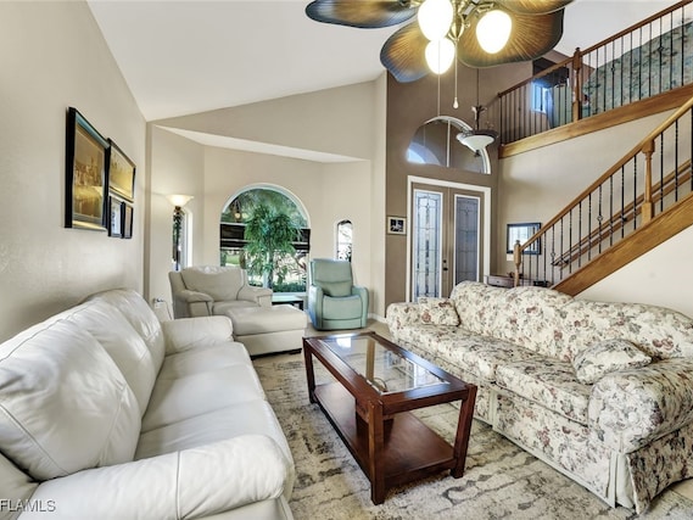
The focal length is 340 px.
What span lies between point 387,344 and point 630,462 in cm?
140

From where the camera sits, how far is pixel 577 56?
15.1ft

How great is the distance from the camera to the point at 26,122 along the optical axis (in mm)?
1478

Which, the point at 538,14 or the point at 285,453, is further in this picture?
the point at 538,14

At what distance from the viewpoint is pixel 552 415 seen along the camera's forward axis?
1.71 meters

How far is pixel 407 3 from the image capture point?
1772 millimetres

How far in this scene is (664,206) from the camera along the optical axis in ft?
12.5

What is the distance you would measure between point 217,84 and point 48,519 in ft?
12.9

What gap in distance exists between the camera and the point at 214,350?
2.29 m

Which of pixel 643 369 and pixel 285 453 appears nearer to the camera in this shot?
pixel 285 453

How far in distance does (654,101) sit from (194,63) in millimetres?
5176

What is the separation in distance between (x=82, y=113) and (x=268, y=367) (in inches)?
93.4

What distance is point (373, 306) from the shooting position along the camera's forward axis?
5.45 meters

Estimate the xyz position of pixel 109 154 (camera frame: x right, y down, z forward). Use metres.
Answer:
(-1.72, -0.77, 2.55)

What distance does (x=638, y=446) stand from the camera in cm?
135

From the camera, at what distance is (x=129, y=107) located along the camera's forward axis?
3.40 m

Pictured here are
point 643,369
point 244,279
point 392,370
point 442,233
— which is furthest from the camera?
point 442,233

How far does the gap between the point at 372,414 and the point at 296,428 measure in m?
0.91

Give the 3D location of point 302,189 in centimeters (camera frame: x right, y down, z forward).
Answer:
(-75, -123, 597)

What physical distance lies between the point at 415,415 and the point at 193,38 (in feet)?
11.0

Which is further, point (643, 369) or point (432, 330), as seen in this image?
point (432, 330)

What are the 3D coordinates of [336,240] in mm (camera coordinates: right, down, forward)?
(-160, -345, 6107)

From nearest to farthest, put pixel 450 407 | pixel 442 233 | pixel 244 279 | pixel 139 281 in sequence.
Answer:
pixel 450 407, pixel 139 281, pixel 244 279, pixel 442 233
